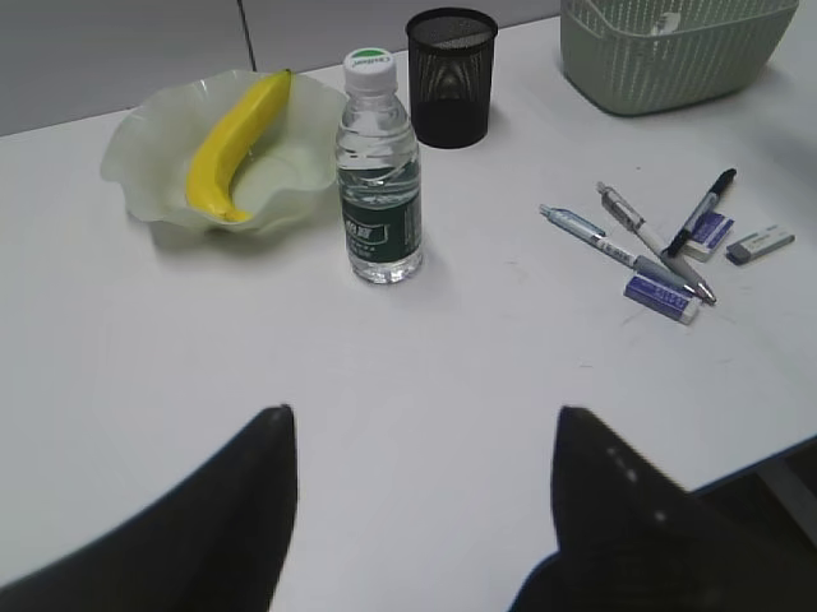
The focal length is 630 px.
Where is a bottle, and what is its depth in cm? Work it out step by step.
Position in the image: (378, 152)
Edges: (337, 170), (418, 162)
Size in pixels = √((418 - 337)² + (170 - 162)²) = 81 px
Real size ≈ 5.4 cm
Depth = focal length × real size / size in pixels = 630 × 5.4 / 81 = 42.0 cm
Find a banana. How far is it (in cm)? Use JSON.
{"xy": [217, 160], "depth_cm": 54.1}
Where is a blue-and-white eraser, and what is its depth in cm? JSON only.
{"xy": [647, 292], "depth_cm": 45.7}
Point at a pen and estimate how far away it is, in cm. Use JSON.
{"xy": [614, 203], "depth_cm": 52.8}
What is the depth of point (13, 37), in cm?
58.2
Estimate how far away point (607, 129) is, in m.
0.615
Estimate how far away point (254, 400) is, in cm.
41.7
